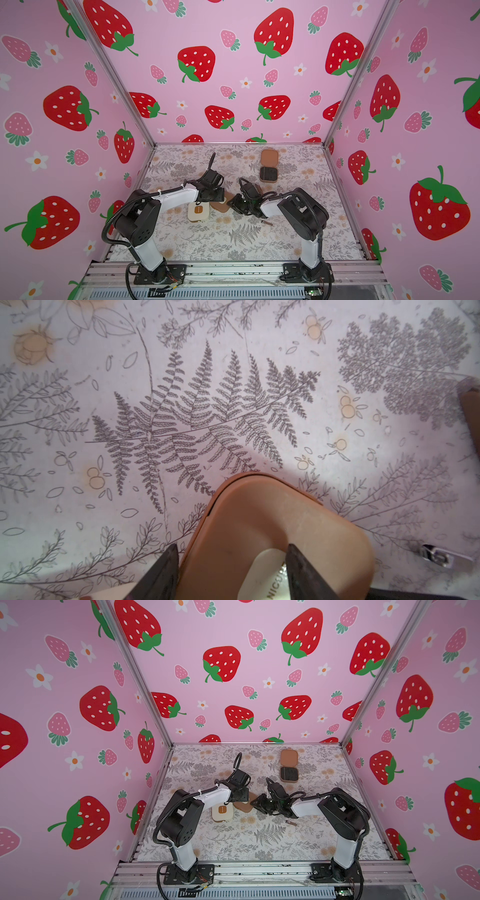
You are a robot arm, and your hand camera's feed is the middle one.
depth at the cream badge at pixel (268,562) - 86 millimeters.
pixel (375,432) depth (from camera) - 121 millimeters.
pixel (117,328) distance from viewpoint - 99 millimeters.
